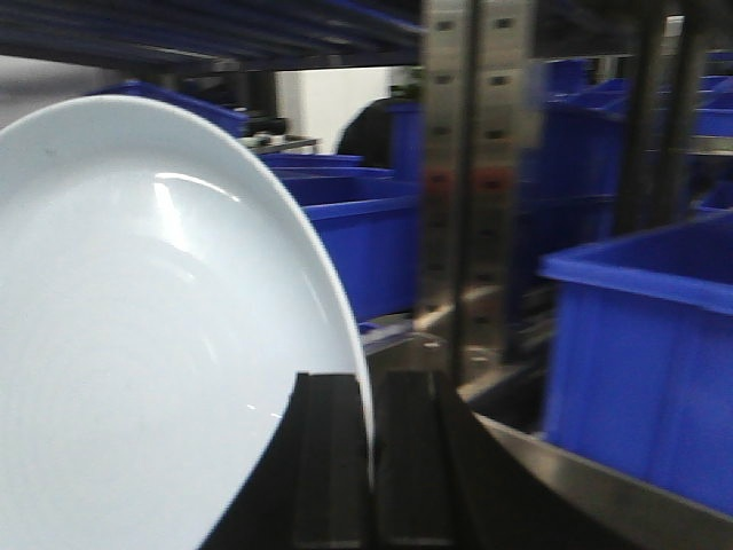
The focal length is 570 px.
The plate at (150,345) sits 0.184 meters from the camera.
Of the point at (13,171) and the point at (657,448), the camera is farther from the point at (657,448).
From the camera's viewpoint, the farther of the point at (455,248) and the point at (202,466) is the point at (455,248).
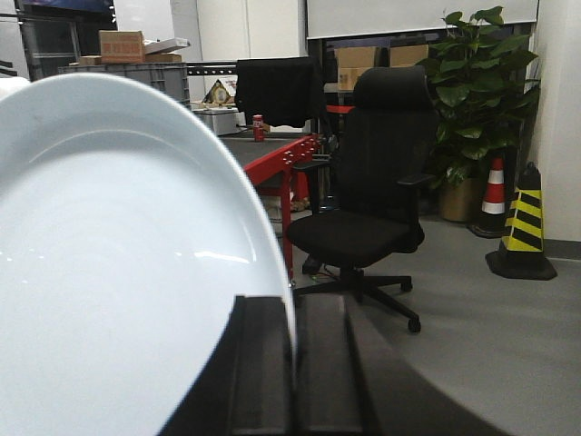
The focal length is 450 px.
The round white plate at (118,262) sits 0.167 meters from the camera.
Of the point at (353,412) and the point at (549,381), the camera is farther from the point at (549,381).
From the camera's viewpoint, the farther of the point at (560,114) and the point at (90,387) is the point at (560,114).
